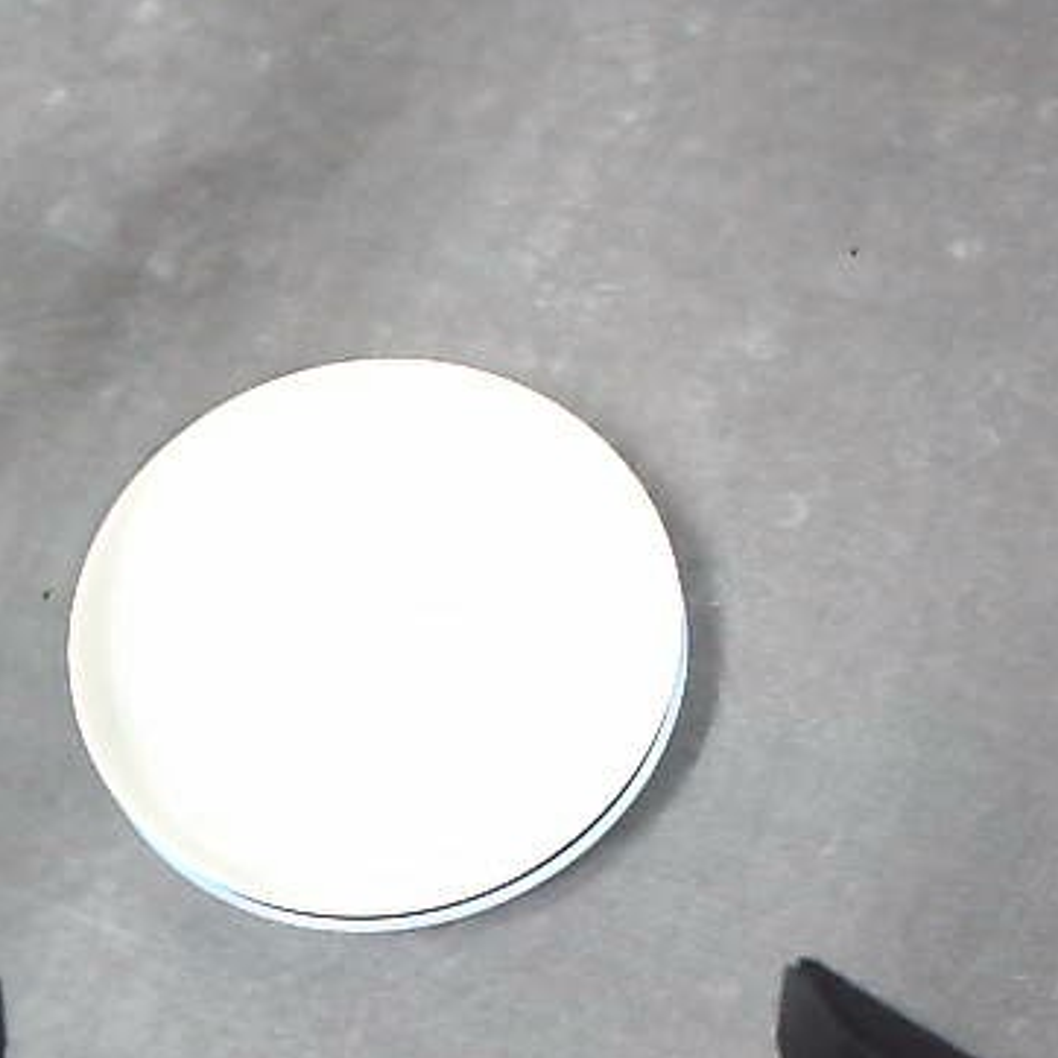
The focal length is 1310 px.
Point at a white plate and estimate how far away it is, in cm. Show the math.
Position in the image: (378, 621)
Edge pixels: (85, 742), (670, 547)
Size in the image = sqrt((670 - 85)^2 + (742 - 547)^2) = 617 px
Actual size: about 20.6 cm
Distance from the camera = focal length * actual size / size in the image = 1310 * 20.6 / 617 = 43.7 cm
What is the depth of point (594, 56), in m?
0.593
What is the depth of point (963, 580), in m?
0.442
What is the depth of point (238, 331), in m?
0.547
